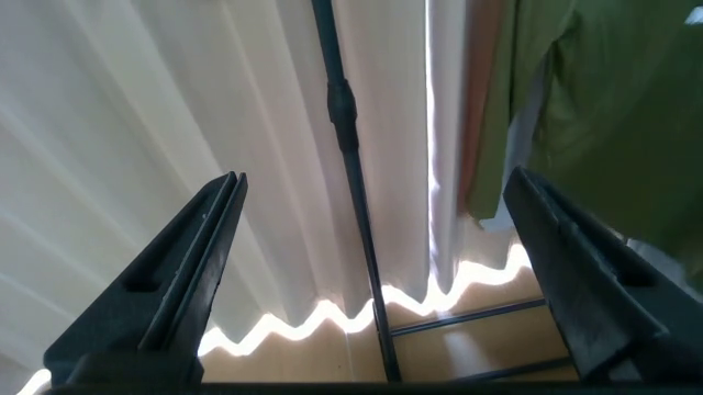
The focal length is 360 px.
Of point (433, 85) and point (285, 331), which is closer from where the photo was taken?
point (433, 85)

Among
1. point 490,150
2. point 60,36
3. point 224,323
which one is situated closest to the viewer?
point 60,36

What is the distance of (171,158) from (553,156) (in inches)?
29.57

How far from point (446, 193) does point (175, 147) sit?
599 mm

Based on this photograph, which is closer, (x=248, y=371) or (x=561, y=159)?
(x=561, y=159)

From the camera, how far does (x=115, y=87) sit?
0.615 metres

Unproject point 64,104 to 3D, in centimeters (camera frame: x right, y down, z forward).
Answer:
(-47.7, -16.1, 60.6)

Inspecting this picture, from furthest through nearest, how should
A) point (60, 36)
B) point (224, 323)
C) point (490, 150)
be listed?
point (224, 323), point (490, 150), point (60, 36)

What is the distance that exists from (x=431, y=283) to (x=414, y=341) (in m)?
0.185

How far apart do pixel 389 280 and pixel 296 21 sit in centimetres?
78.7

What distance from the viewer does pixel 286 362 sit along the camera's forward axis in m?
1.048

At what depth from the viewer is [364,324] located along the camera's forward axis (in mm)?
1075

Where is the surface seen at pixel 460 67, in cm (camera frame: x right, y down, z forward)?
(20.4, -23.3, 63.1)

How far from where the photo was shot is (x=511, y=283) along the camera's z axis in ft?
3.630

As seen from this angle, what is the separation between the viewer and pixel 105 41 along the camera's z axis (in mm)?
555

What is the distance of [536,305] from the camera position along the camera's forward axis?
1044mm

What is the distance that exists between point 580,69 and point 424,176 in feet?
1.164

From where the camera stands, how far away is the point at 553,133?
2.149 feet

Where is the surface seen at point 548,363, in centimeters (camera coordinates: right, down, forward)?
(53.7, 43.6, 93.7)

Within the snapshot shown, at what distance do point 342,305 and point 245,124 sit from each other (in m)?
0.655

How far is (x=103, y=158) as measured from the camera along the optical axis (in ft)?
2.208

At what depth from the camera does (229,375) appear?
1051mm

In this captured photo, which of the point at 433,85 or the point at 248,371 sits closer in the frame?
the point at 433,85
